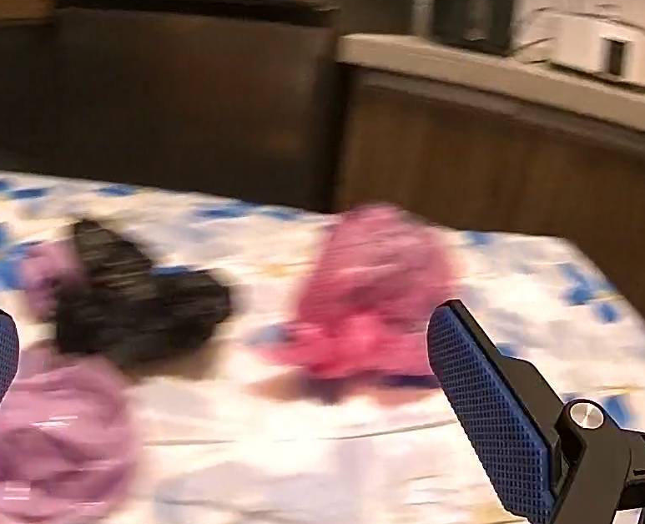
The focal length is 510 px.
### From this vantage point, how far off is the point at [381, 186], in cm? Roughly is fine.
100

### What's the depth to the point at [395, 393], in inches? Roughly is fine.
11

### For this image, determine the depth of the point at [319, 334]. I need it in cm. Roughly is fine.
26

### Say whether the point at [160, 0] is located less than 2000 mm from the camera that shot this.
Yes.

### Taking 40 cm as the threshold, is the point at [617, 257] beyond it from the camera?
Yes.

